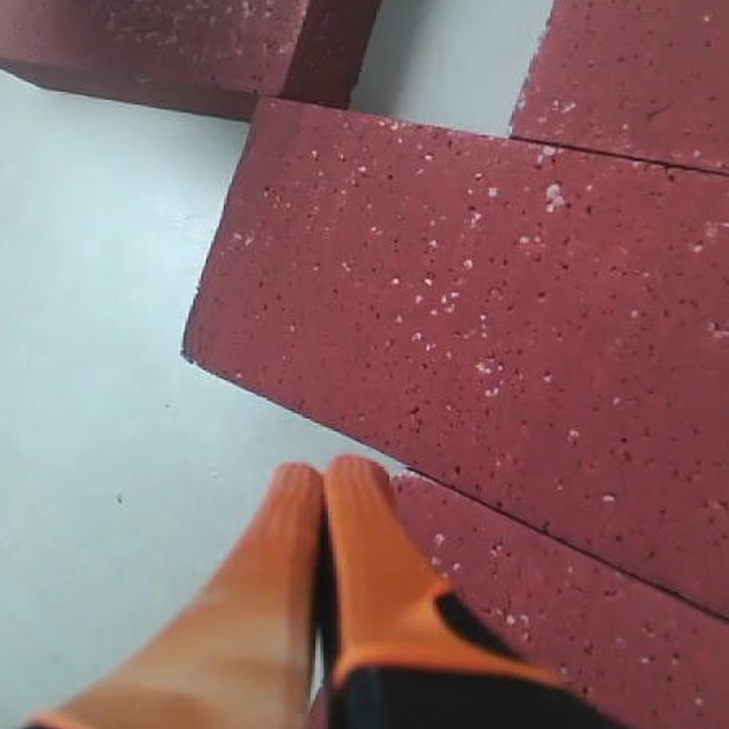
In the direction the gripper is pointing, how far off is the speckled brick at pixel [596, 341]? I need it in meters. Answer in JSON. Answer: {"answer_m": 0.123}
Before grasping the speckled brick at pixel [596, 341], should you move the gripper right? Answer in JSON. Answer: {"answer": true}
